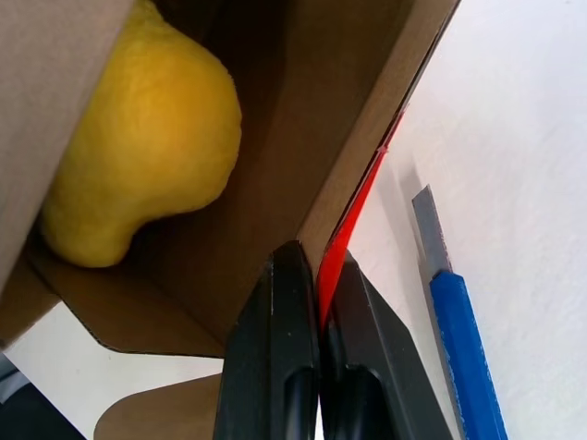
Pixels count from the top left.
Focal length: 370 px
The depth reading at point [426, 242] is 6.5 in.
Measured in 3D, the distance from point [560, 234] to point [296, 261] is 5.5 in.
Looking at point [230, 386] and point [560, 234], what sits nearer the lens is point [230, 386].
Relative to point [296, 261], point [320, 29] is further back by 2.5 in.
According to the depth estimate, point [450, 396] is 6.1 in from the camera.
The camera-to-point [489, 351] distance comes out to 6.3 in.
